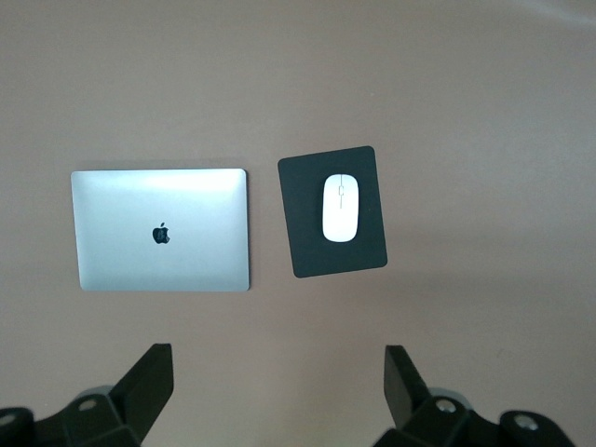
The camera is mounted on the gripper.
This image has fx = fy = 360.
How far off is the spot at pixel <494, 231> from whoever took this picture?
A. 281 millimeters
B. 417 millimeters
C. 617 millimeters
C. 617 millimeters
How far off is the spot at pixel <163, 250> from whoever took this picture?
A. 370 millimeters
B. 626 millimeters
B. 626 millimeters
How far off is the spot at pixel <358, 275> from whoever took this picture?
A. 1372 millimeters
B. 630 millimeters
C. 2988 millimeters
B. 630 millimeters
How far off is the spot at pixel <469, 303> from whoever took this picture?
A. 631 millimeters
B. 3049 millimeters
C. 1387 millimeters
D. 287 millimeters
A. 631 millimeters
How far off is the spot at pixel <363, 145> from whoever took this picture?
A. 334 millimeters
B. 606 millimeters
B. 606 millimeters
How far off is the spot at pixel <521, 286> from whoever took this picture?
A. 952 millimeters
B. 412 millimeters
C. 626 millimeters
C. 626 millimeters
